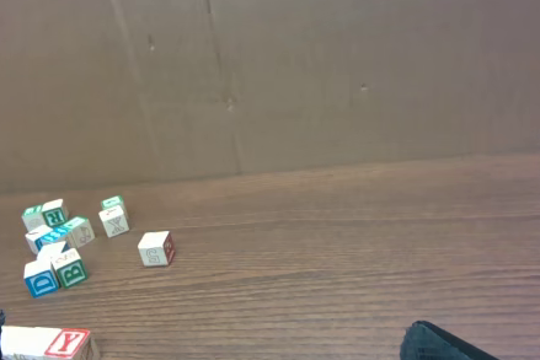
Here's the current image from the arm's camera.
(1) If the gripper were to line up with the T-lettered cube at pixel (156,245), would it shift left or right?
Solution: left
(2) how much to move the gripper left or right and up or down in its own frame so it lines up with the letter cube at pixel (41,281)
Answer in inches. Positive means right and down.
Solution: -7.8, 8.3
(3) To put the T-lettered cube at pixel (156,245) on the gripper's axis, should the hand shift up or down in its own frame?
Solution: down
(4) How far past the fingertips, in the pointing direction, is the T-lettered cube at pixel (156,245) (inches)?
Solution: 12.5
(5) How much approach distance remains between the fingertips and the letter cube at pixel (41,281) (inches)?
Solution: 11.8
